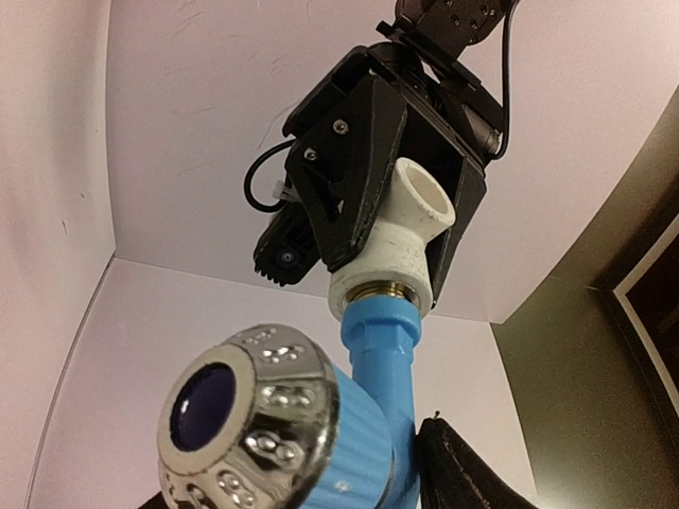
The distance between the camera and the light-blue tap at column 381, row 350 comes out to 10.7 cm.
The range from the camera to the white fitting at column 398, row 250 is 12.4 cm.
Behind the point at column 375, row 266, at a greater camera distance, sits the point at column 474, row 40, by 8.5 cm.
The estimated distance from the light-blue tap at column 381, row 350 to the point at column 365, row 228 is 4.1 cm.
